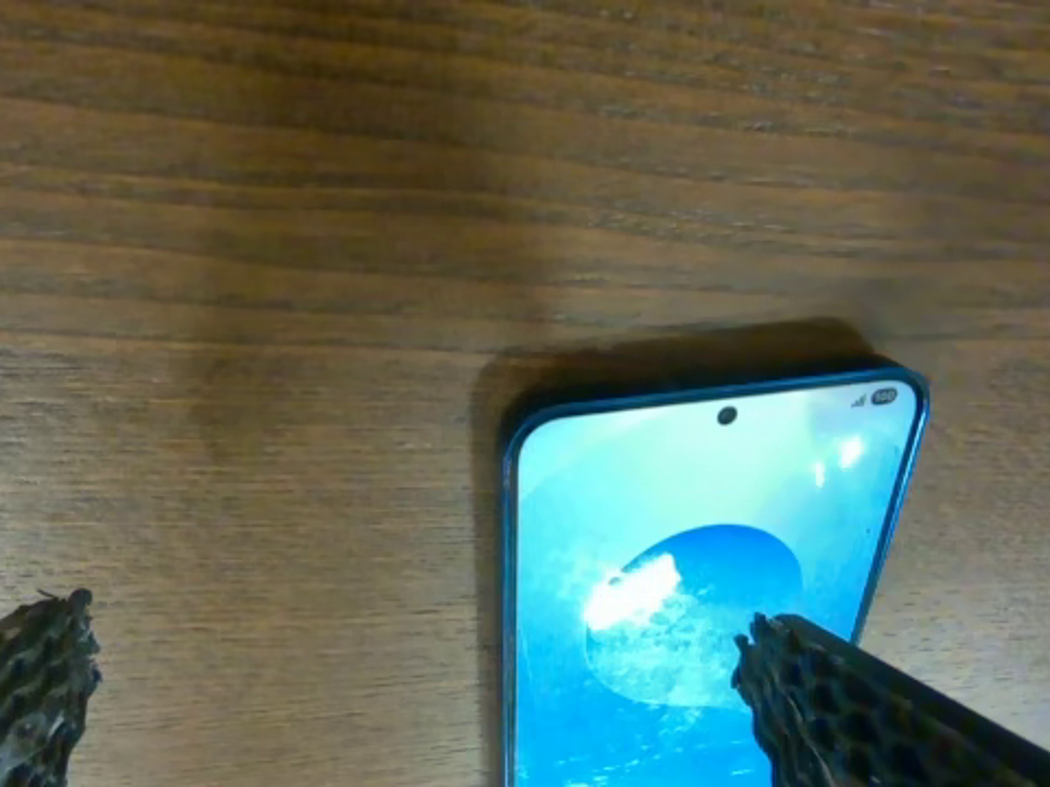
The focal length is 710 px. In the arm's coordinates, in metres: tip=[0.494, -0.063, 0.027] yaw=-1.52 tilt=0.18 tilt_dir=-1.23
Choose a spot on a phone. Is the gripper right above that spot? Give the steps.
Phone: pixel (701, 501)
Spot straight below the gripper: (395, 510)
Offset right in the picture ~ 0.053 m
Offset up in the picture ~ 0.002 m
Picture right, in the arm's axes = (cos(yaw), sin(yaw)) = (cos(-1.52), sin(-1.52)) = (0.051, -0.999)
Picture up, in the arm's axes = (-sin(yaw), cos(yaw)) = (0.999, 0.051)
Move = offset right * picture right + offset up * picture up = 0.053 * (0.051, -0.999) + 0.002 * (0.999, 0.051) = (0.005, -0.053) m
Goal = tip + move = (0.494, -0.063) + (0.005, -0.053) = (0.499, -0.116) m
Distance to move = sqrt(0.005**2 + (-0.053)**2) = 0.053 m
Lined up (within 0.02 m)? 0.053 >= 0.02, so no
